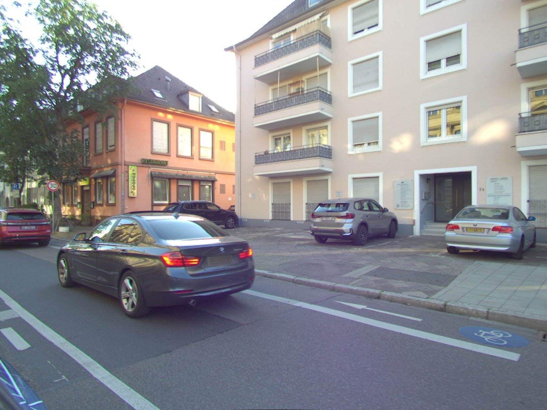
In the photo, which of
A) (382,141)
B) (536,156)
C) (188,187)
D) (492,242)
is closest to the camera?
(492,242)

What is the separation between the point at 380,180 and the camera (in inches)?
601

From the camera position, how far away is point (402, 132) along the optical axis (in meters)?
14.6

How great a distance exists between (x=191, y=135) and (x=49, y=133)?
31.2 ft

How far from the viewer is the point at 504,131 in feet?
39.8

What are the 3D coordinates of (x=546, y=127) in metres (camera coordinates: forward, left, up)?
(10.43, -8.47, 2.33)

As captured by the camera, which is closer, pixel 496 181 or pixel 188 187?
pixel 496 181

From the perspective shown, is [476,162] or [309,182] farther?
[309,182]

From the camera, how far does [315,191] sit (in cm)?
1773

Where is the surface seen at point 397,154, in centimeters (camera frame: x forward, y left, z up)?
(1474, -541, 214)

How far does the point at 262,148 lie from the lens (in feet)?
66.5

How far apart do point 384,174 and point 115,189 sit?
1712 cm

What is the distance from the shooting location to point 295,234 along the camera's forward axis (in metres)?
16.1

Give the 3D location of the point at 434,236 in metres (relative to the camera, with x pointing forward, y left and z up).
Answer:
(14.08, -6.70, -1.26)

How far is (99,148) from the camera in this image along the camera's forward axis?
24.5m

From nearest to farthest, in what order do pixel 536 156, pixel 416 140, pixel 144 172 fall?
1. pixel 536 156
2. pixel 416 140
3. pixel 144 172

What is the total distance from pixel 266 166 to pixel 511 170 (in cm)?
1087

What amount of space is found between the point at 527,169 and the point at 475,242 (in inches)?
211

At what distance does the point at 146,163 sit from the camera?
934 inches

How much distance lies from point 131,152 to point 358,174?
1539 centimetres

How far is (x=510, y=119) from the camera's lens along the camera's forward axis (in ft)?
39.4

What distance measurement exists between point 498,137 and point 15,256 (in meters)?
17.2

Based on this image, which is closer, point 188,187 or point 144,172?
point 144,172
